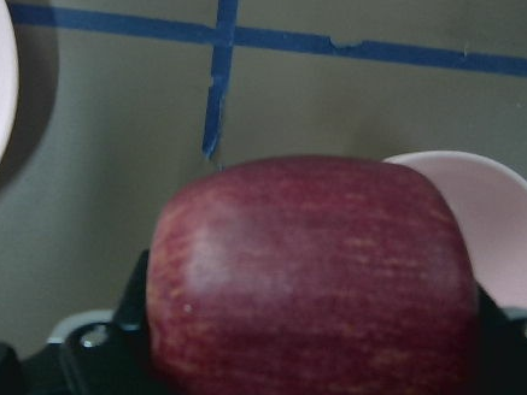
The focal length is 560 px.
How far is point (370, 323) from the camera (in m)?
0.11
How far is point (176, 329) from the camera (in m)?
0.11
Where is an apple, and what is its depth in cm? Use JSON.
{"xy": [312, 294], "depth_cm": 10.6}
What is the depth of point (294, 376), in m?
0.10
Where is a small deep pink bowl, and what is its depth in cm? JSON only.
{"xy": [505, 222], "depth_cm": 27.9}
